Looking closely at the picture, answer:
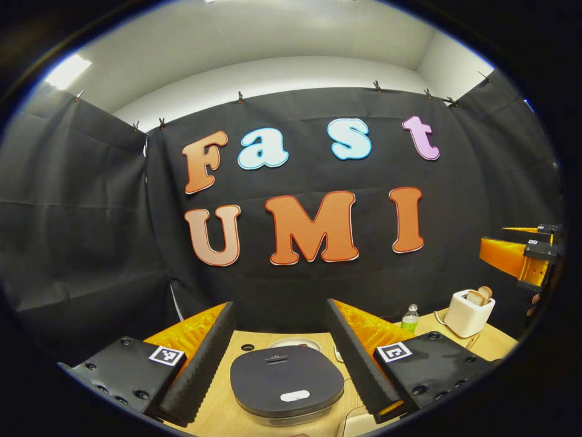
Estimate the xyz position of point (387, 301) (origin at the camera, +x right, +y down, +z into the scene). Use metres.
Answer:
(0.433, 0.407, 0.708)

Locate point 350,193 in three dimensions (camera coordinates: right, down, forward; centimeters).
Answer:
(24.2, -11.2, 74.9)

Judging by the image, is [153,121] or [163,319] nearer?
[163,319]

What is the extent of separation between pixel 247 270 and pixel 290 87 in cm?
117.0

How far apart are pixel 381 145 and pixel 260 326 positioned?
1115mm

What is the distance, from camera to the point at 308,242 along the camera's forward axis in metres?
0.765

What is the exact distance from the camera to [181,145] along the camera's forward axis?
2.988 feet

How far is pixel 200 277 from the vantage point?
2.941ft

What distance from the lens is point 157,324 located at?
706 millimetres

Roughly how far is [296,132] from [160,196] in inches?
32.48

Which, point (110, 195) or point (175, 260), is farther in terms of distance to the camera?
point (175, 260)

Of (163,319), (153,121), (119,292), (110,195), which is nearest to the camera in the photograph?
(119,292)

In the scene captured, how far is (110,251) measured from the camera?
0.560m

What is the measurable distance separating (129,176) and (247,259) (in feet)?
2.739

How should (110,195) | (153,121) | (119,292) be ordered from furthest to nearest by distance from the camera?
(153,121) → (110,195) → (119,292)

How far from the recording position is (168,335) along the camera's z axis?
0.247 ft

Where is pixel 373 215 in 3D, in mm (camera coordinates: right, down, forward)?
(335, -16, 739)

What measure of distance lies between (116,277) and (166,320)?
437 millimetres

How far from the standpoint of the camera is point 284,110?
830 millimetres

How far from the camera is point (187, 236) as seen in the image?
3.027 ft

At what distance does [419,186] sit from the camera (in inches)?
27.91

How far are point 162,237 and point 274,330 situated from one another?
825mm

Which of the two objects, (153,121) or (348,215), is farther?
(153,121)
